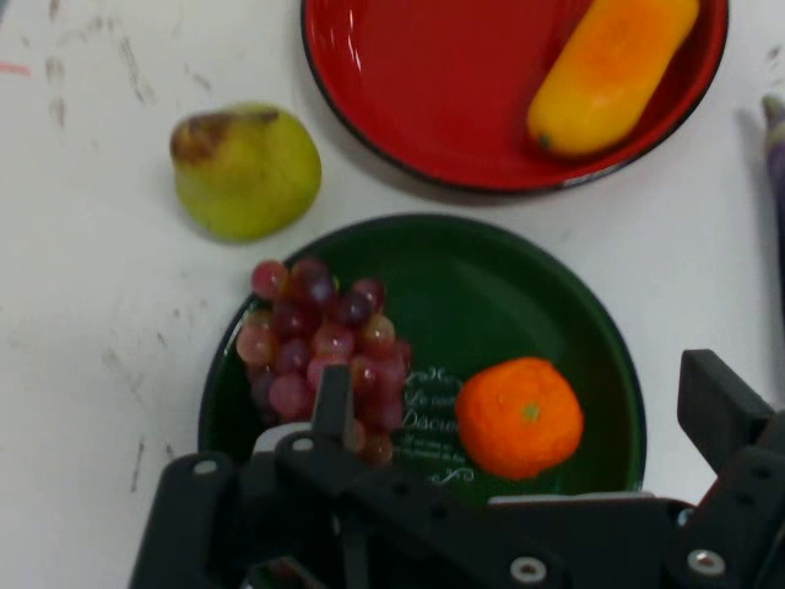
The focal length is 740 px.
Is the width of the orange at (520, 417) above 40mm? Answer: Yes.
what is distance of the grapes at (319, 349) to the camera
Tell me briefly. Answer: The grapes at (319, 349) sits 35.6cm from the camera.
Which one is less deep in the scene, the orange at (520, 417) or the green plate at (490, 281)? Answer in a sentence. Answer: The nearer to the camera, of the orange at (520, 417) and the green plate at (490, 281), is the orange.
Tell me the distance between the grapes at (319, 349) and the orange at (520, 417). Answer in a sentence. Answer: Measured in 3D, the distance from the grapes at (319, 349) to the orange at (520, 417) is 10.0cm.
